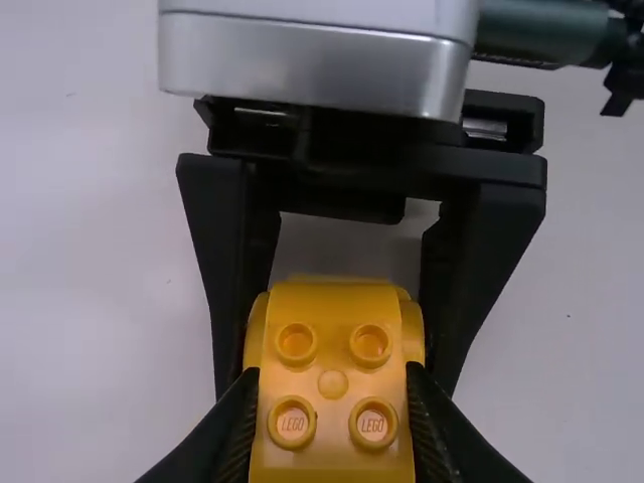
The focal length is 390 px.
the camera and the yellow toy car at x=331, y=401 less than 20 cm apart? yes
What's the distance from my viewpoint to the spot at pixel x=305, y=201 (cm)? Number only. 14.0
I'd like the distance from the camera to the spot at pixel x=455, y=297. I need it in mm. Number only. 108
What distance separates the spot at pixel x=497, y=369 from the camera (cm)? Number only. 14.2
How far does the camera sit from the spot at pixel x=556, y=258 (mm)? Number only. 166
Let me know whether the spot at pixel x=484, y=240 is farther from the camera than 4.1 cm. yes
